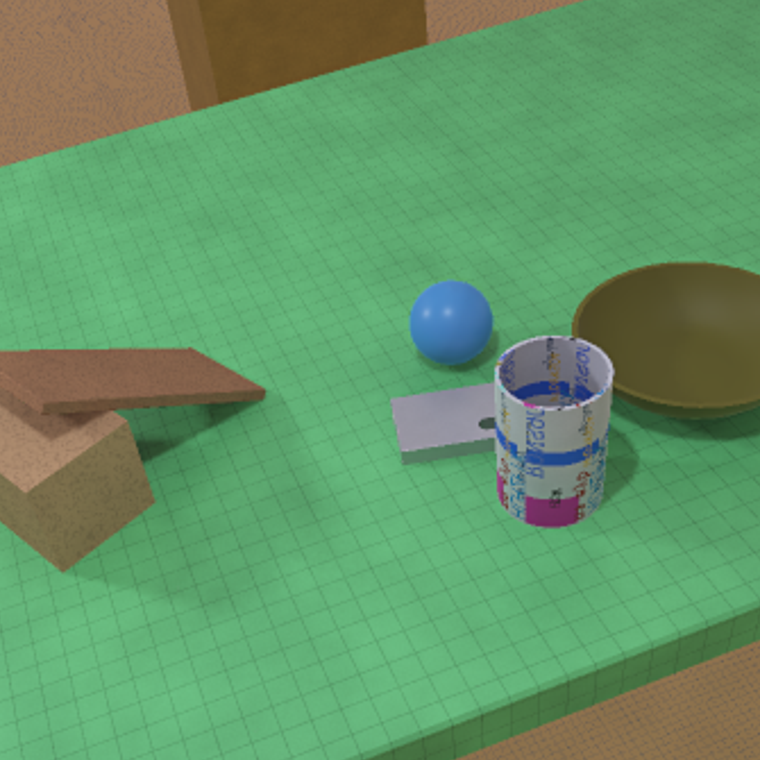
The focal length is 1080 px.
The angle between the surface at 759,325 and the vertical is 45°.
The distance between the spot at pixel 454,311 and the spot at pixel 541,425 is 121 mm.
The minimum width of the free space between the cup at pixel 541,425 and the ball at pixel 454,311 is 66 mm.
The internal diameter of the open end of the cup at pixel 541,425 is 45 mm.
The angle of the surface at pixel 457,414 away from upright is 90°.
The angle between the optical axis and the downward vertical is 50°.
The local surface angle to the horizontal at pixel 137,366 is 33°.
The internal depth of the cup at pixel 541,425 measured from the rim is 68 mm.
